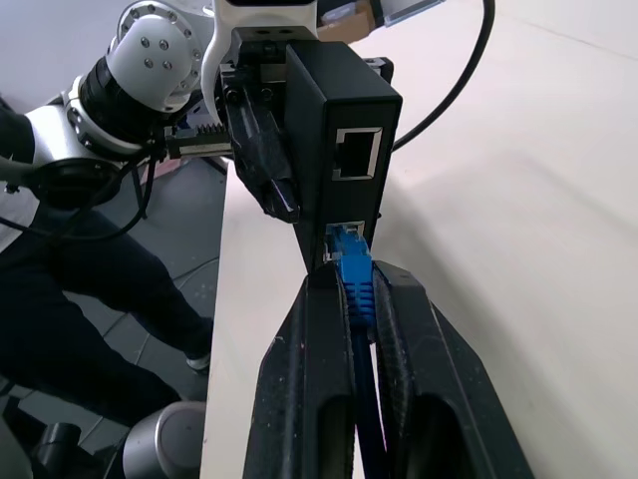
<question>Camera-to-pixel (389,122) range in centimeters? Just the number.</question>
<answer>11</answer>
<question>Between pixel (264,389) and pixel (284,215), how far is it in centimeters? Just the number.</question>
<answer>7</answer>
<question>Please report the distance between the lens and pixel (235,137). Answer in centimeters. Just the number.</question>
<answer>14</answer>
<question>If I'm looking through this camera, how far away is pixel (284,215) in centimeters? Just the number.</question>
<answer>13</answer>
